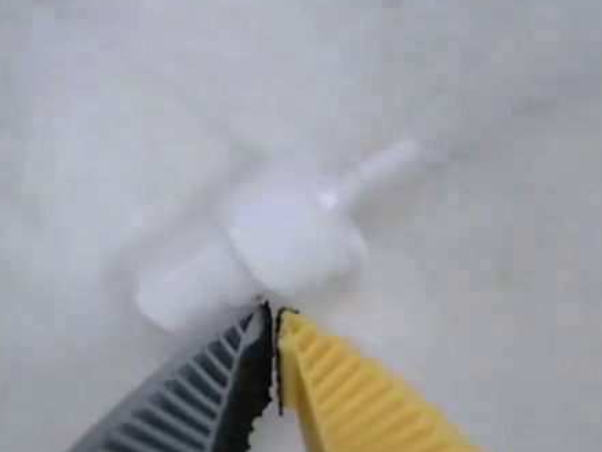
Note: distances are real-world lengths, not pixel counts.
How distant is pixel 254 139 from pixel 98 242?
0.131ft

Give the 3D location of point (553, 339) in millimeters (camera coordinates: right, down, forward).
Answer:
(53, 24, 129)

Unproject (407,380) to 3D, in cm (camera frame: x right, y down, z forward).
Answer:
(2.3, 3.3, 13.3)

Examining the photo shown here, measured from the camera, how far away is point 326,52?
0.125m

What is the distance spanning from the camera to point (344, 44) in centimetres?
12.4

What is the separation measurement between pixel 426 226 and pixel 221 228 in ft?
0.140

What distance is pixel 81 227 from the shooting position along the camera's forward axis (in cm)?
13.3

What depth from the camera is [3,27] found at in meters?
0.128

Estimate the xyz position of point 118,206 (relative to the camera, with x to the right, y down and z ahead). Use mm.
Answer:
(-39, -4, 131)

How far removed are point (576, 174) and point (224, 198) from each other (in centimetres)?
7.3

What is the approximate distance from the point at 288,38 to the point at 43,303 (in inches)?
3.04

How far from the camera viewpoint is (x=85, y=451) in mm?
90

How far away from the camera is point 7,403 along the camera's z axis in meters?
0.139

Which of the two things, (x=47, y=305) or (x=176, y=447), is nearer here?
(x=176, y=447)

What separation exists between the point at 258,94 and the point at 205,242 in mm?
33

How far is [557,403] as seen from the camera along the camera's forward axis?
0.131m

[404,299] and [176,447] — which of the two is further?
[404,299]

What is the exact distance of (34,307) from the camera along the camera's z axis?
13.6cm

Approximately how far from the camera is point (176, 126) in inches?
5.05

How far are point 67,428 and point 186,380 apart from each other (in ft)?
0.165

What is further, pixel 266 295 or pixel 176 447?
pixel 266 295
